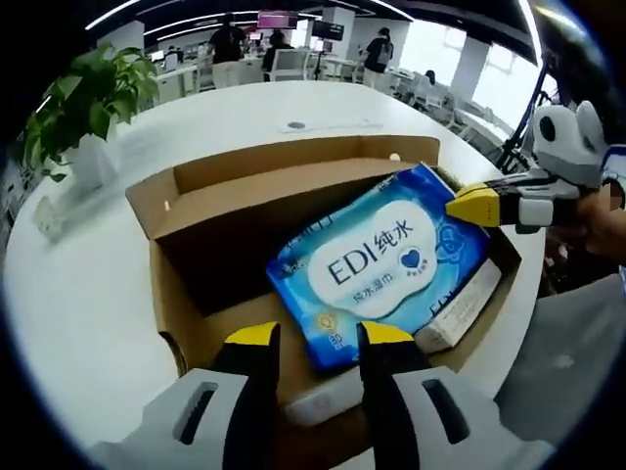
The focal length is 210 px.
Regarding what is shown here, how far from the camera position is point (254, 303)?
0.175 metres

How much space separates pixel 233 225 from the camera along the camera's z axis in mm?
132

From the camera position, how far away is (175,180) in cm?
20.8

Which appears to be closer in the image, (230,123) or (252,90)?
(230,123)

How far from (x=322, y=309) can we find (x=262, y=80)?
3.070m

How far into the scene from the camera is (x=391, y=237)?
0.491ft

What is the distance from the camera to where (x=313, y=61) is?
9.851 feet

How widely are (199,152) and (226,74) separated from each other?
247.6cm

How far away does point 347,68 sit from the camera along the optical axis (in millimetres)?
2992

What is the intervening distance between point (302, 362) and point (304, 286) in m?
0.068

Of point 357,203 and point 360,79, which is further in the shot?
point 360,79

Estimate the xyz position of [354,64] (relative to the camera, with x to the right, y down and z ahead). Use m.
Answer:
(0.620, -3.065, 2.795)

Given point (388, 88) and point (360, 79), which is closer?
point (360, 79)

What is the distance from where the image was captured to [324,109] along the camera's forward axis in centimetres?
52.4

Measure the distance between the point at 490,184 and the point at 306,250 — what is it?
0.170 metres

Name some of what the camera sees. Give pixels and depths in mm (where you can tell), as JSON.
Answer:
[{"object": "tabletop", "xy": [87, 304]}, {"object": "blue wipes pack", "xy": [386, 259], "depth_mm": 144}, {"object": "open shoe box", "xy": [182, 211], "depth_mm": 147}]

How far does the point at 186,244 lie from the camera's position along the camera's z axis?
0.118 metres

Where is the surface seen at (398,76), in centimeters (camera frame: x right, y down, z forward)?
(172.6, -344.6, 336.2)
